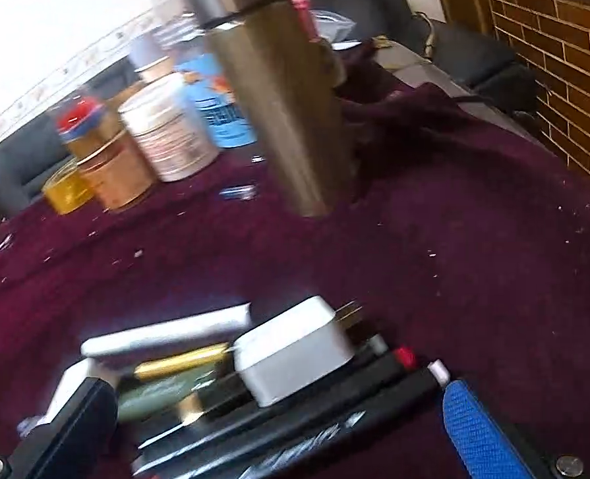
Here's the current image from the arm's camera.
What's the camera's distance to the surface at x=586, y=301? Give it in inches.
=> Around 6.5 in
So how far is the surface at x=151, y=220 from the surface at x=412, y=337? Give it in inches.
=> Around 12.0 in
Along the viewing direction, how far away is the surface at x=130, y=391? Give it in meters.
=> Around 0.225 m
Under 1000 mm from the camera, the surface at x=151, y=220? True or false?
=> True
